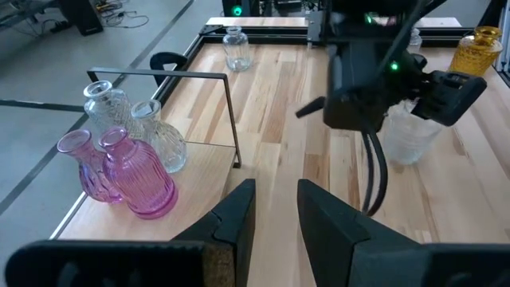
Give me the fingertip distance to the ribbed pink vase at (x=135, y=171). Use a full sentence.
The ribbed pink vase at (x=135, y=171) sits 23 centimetres from the gripper's fingertips.

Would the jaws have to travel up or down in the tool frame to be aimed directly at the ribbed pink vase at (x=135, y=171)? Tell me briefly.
Move the gripper down.

